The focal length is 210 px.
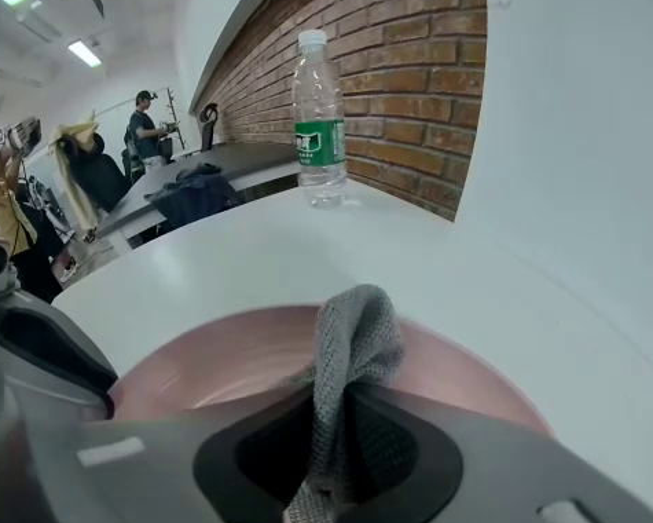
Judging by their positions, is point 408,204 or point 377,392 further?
point 408,204

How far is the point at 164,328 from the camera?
154 mm

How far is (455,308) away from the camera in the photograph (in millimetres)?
150

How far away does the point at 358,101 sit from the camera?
50.7 cm

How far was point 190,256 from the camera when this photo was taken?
0.24 m

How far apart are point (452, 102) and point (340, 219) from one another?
0.35m

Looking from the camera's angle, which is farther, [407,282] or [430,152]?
[430,152]

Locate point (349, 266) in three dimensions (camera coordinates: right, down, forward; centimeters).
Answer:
(2.2, 0.4, 19.9)

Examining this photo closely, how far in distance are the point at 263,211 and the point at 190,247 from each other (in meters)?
0.12

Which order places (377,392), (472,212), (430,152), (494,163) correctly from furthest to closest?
(430,152), (472,212), (494,163), (377,392)

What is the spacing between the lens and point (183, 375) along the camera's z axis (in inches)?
4.04

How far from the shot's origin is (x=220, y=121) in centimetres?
183.5

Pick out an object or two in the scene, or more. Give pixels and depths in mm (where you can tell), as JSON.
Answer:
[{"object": "dark garment", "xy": [198, 190], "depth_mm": 572}, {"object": "plate", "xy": [226, 355], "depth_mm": 114}, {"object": "clear water bottle", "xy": [318, 121]}, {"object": "grey knitted cloth", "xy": [355, 336], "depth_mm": 102}]

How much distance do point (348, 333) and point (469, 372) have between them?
0.06 m

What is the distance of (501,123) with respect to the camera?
154 millimetres

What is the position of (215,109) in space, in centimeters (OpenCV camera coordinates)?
(-100.6, -139.3, 156.6)

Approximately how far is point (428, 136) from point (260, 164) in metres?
0.54

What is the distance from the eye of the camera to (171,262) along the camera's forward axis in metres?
0.23
